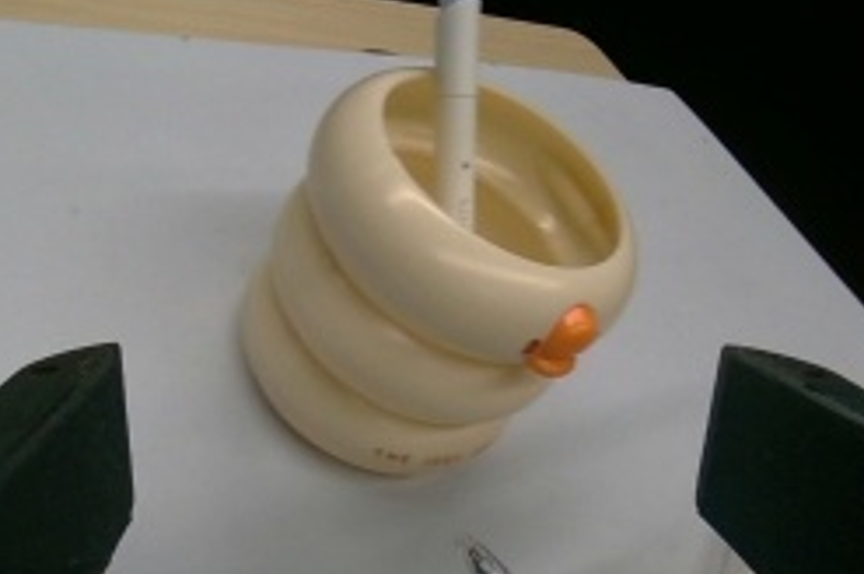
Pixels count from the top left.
**Question:** The holder at (438, 292) to the orange knob at (564, 337), how far? Reply in plain English.
**Answer:** Around 3.6 cm.

**Question:** What's the grasp width for the holder? Reply in plain English.
**Answer:** Something like 9.0 cm.

**Question:** depth from camera for the holder
Reply in plain English.
**Answer:** 18.9 cm.

**Question:** length the holder please
Reply in plain English.
**Answer:** Approximately 12.8 cm.

**Question:** Report the depth value at the orange knob. Reply in plain English.
**Answer:** 19.6 cm.

